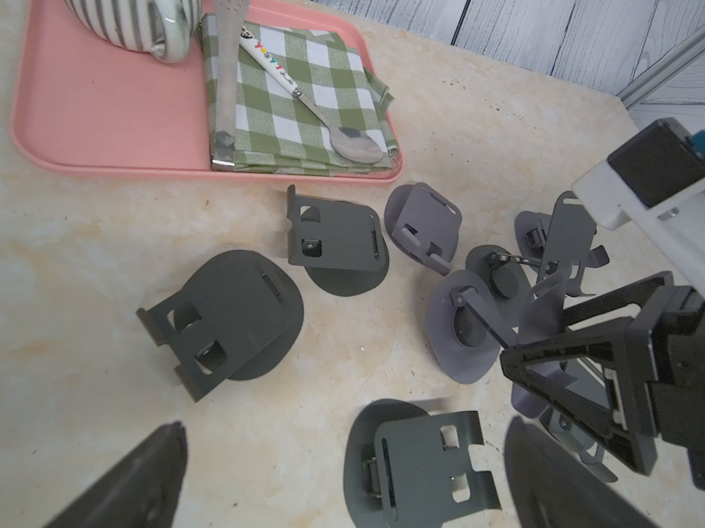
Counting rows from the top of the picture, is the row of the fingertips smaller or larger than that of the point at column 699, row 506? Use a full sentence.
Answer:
The row number is smaller for the fingertips.
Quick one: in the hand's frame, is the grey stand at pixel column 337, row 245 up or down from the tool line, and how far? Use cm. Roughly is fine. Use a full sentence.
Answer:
The up/down move of the end effector in its own frame that lines it up with the grey stand at pixel column 337, row 245 is 4 centimeters down.
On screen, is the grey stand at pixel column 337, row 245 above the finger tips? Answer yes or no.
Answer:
Yes.
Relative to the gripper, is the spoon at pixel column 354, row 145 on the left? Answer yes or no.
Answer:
No.
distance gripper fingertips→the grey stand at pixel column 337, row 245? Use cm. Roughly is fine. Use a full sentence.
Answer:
The grey stand at pixel column 337, row 245 lies roughly 18 centimeters from the fingertips.
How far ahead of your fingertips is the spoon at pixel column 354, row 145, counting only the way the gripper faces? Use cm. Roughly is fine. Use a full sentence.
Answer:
In the pointing direction, the distance still to close between the jaws and the spoon at pixel column 354, row 145 is 25 centimeters.
